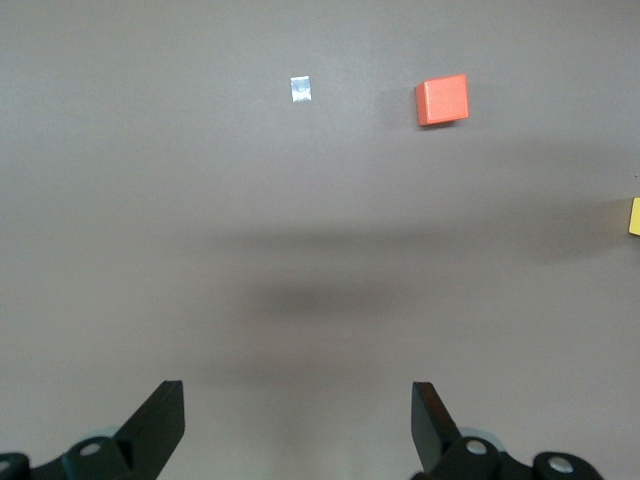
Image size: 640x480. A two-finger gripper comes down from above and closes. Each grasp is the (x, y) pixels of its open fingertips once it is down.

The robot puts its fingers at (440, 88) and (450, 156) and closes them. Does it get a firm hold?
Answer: No

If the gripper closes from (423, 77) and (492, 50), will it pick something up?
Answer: No

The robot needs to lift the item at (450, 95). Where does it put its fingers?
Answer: [[408, 118], [470, 86]]

